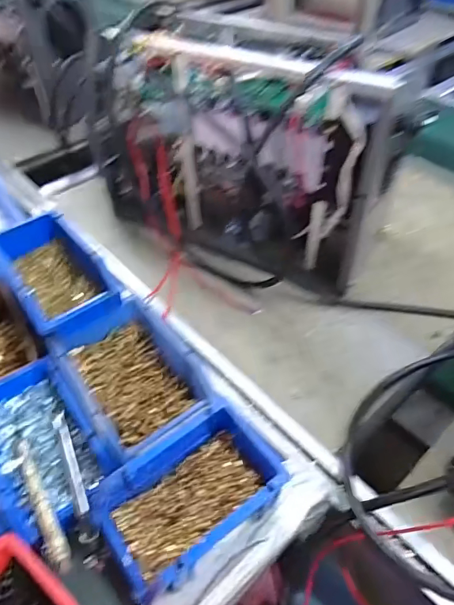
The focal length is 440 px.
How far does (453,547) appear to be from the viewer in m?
0.434

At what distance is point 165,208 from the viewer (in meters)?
0.745

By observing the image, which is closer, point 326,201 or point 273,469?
point 273,469

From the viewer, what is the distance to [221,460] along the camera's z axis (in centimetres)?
44.5

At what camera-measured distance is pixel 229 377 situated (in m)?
0.571

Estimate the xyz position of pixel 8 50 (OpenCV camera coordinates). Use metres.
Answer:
(-0.504, -0.580, 1.019)

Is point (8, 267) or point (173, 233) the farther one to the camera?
point (173, 233)

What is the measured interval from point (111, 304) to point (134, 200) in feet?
1.007

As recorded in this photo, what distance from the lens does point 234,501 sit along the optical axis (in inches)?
16.37

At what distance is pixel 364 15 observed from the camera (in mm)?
1179

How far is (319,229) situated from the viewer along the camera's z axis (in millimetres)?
642

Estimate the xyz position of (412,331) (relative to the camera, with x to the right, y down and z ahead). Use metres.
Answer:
(0.267, 0.042, 0.634)

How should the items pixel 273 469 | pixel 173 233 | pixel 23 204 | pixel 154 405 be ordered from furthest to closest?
pixel 23 204, pixel 173 233, pixel 154 405, pixel 273 469

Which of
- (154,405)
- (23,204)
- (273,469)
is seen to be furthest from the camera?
(23,204)

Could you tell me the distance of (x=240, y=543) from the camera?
42.1 centimetres

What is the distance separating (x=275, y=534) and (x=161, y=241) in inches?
19.54

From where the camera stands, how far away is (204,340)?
0.602m

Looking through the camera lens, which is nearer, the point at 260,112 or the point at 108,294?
the point at 108,294

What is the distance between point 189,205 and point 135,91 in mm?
191

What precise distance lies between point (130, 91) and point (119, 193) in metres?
0.189

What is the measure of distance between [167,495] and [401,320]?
0.413 metres

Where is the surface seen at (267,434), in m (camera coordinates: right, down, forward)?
(0.048, 0.158, 0.526)

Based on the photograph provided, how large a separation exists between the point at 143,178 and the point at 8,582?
0.568 metres
